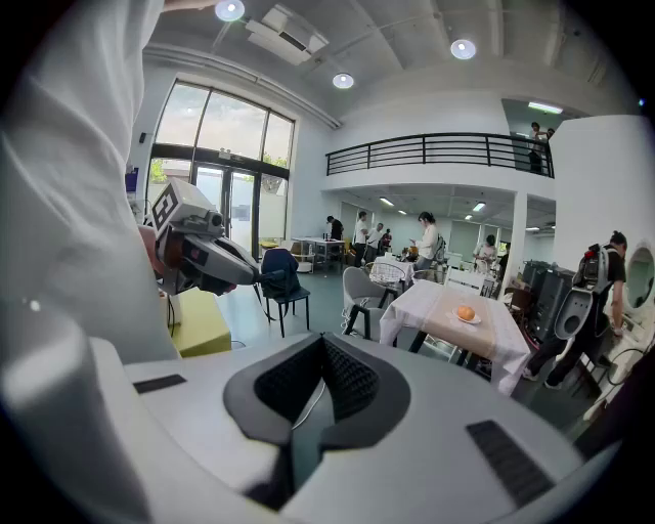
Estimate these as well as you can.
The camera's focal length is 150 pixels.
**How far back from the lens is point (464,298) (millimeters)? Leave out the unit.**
824

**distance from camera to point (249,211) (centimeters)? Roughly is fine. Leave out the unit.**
376

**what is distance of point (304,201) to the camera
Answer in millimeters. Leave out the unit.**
4651

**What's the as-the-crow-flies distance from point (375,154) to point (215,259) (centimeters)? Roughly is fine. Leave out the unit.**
499

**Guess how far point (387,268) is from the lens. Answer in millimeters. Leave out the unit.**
2410

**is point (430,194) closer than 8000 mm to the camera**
yep

